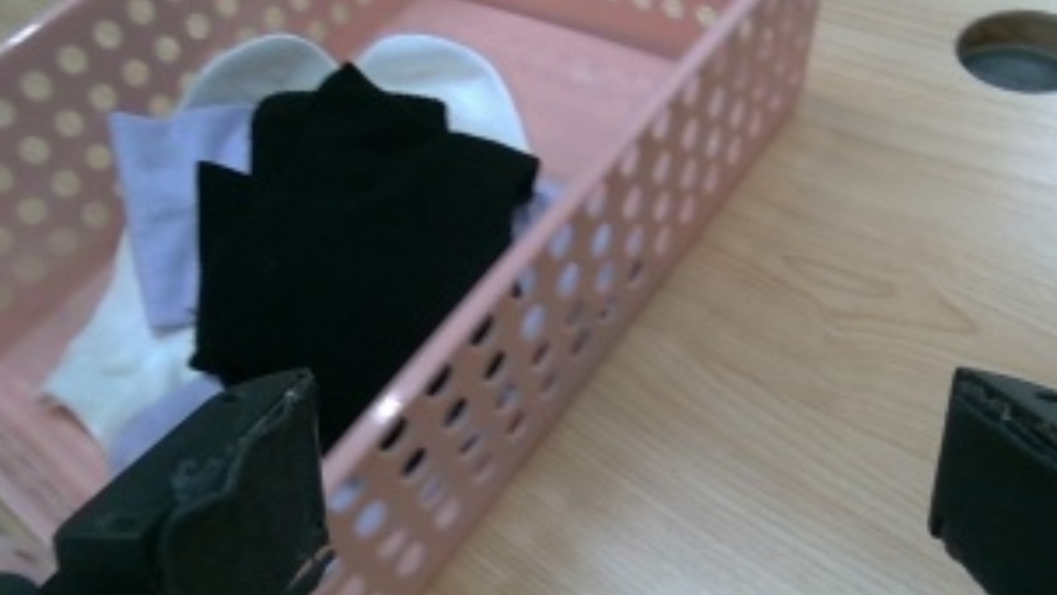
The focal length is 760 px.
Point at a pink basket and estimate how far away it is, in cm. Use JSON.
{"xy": [642, 40], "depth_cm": 31.6}
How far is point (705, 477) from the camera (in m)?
0.218
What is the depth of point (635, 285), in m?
0.235
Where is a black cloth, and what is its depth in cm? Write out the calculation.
Pixel: (355, 236)
Edge pixels: (210, 370), (440, 107)
Apparent size = sqrt((440 - 210)^2 + (370 - 107)^2) = 349 px
True size ≈ 12.3 cm
Distance = focal length * true size / apparent size = 760 * 12.3 / 349 = 26.8 cm
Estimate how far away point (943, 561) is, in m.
0.196
